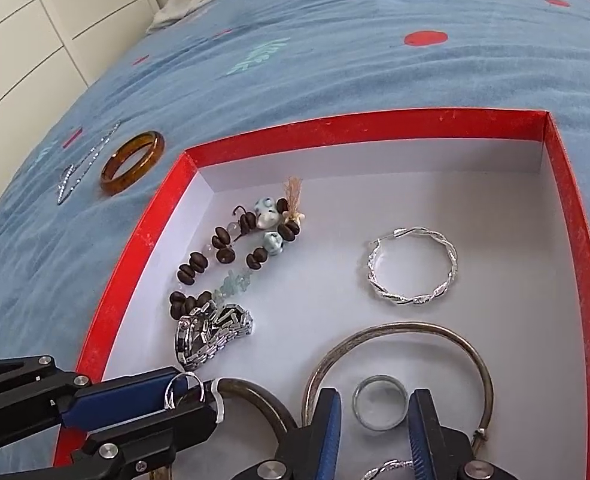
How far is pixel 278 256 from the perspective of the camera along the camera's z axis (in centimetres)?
18.2

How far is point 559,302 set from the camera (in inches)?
4.33

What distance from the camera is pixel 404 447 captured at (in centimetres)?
10.6

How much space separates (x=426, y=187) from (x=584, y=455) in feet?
0.45

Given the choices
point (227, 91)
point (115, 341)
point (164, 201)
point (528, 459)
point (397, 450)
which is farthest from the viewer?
point (227, 91)

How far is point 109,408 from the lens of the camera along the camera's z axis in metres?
0.12

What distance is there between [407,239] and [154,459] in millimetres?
136

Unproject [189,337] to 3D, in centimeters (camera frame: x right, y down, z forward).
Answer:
(-4.8, 4.1, 15.6)

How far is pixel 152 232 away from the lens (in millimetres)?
199

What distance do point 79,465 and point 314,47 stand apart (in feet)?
1.36

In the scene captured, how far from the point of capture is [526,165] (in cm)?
14.7

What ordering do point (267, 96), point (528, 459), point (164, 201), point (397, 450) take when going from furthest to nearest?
point (267, 96) → point (164, 201) → point (397, 450) → point (528, 459)

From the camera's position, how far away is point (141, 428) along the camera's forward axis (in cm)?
10.8

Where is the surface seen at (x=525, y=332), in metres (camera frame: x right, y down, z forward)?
(0.082, 0.031, 0.111)

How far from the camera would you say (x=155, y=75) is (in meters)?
0.56

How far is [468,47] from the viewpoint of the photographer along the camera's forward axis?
0.909 ft

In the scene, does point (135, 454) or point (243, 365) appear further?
point (243, 365)

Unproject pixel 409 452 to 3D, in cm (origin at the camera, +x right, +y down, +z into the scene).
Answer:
(3.6, 7.1, 10.4)

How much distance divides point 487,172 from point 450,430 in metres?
0.13

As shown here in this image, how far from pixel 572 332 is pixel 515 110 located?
0.10 m

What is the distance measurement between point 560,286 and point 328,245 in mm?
105

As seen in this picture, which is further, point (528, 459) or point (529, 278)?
point (529, 278)
